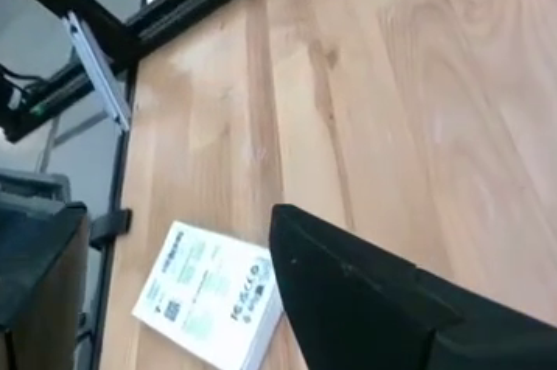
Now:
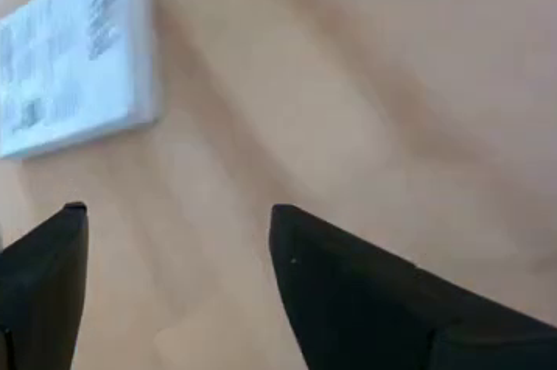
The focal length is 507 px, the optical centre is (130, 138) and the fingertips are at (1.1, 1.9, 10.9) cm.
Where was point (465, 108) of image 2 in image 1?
out of view
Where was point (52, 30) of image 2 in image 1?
[213, 268]
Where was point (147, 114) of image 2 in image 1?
out of view
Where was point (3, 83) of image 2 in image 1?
[159, 268]
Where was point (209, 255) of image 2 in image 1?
out of view
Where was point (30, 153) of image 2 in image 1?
[156, 332]
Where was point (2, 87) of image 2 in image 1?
[157, 270]
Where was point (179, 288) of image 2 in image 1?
out of view
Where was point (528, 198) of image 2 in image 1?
out of view
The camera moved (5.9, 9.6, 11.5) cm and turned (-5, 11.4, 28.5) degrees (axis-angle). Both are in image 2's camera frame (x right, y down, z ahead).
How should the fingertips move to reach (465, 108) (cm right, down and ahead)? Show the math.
Match in image 1: out of view, so can't triangulate
Depth by eye: about 14.1 cm
Right of the camera = (x - centre x) * depth / focal length = (465 - 130) * 14.1 / 507 = 9.3 cm
Down from the camera = (y - centre y) * depth / focal length = (108 - 138) * 14.1 / 507 = -0.8 cm
From the fingertips = (right, down, depth) - fingertips = (9.3, -0.8, 14.1) - (1.1, 1.9, 10.9) = (8.2, -2.7, 3.2) cm
Between the fingers? no
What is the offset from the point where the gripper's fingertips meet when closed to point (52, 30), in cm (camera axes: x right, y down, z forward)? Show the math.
Match in image 1: (213, 268)
Lens distortion: small
Without the rotation = (213, 268) rotated by (5, -11.4, -28.5) degrees = (154, 192)
Parallax in y = 192 - 30 = 162 px
Pixels from centre = 192 - 138 = 54 px
Depth = (focal length * move down - pixels from centre * move ahead) / parallax = (507 * 9.6 - 54 * 11.5) / 162 = (4867.2 - 621) / 162 = 4246.2 / 162 = 26.2 cm
Right of the camera = (x - centre x) * depth / focal length = (52 - 130) * 26.2 / 507 = -4.0 cm
Down from the camera = (y - centre y) * depth / focal length = (30 - 138) * 26.2 / 507 = -5.6 cm
From the fingertips = (right, down, depth) - fingertips = (-4.0, -5.6, 26.2) - (1.1, 1.9, 10.9) = (-5.1, -7.5, 15.3) cm
Between the fingers? no
